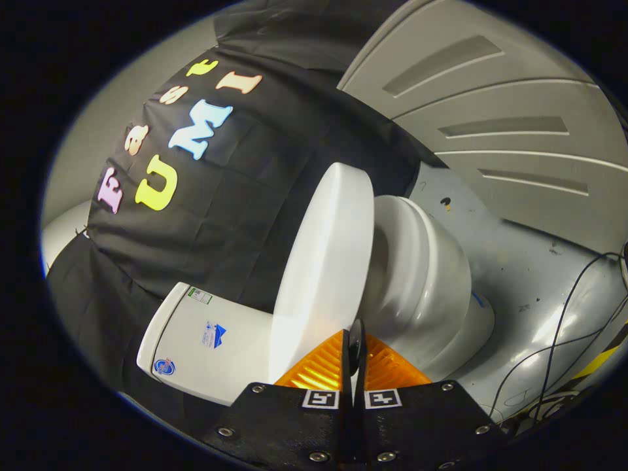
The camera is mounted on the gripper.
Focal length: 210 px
which is nearer, the black cloth wall near (226, 196) or the cistern near (207, 340)
the cistern
How much farther into the scene does the spot at (227, 104) lie than the grey floor near (521, 261), in centimeters? No need to be exact.
53 cm
Camera-wise, the spot at (245, 311) or the spot at (258, 121), which is closer?
the spot at (245, 311)
Estimate the true distance between the grey floor near (521, 261) and the cistern near (207, 340). (in centimeters) No need to be exact.
87 cm
How far does the spot at (207, 117) lie from the point of view of this shot, in centimeters? No need to be exact.
93 cm
How far into the scene is the spot at (344, 97), counting from the camera, in centimeters? No need to be exact.
90 cm
